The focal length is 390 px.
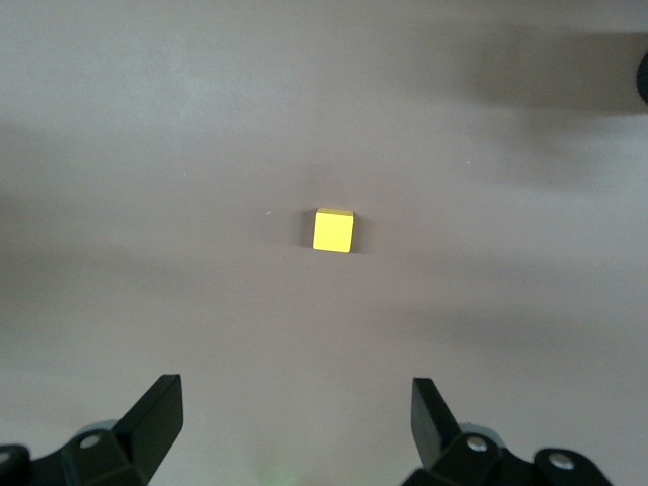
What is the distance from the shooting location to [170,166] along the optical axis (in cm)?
55.4

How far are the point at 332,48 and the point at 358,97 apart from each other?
0.071 m

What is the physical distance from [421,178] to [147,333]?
481 millimetres

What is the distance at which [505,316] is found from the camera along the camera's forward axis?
0.574 m

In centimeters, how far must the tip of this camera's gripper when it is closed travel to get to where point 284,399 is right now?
50.5

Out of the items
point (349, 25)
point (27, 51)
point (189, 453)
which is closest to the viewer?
point (349, 25)

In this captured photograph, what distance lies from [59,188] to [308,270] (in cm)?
38.6

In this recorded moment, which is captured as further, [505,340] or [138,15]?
[505,340]

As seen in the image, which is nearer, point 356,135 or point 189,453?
point 356,135

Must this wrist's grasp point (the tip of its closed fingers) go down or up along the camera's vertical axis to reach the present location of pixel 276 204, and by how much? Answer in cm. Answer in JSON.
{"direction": "up", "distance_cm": 11.7}

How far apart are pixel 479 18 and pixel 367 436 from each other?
24.71 inches

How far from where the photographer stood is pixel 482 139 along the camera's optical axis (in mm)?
520

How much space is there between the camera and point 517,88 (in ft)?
1.650

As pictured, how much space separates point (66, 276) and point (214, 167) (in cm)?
29.8

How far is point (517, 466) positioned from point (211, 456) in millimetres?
683

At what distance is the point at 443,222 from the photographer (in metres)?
0.548

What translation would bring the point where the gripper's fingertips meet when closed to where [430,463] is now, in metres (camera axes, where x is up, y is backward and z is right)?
(-0.010, 0.039, 0.044)

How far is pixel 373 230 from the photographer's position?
557mm

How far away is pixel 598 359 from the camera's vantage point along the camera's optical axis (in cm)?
58.0

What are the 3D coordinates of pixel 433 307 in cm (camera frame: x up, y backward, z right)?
(-9.3, -57.8, 15.8)

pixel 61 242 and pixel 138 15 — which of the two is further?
pixel 61 242

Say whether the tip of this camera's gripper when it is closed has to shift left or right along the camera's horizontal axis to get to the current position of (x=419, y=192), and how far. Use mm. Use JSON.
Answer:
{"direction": "right", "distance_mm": 139}

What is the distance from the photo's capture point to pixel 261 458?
2.155 ft

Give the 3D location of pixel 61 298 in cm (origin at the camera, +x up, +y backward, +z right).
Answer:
(-8.5, -61.2, -41.9)

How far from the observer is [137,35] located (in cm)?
51.7

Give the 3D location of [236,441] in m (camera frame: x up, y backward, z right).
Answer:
(-0.331, -0.653, -0.151)

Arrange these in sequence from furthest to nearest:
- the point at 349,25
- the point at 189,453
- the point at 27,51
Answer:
the point at 189,453 → the point at 27,51 → the point at 349,25
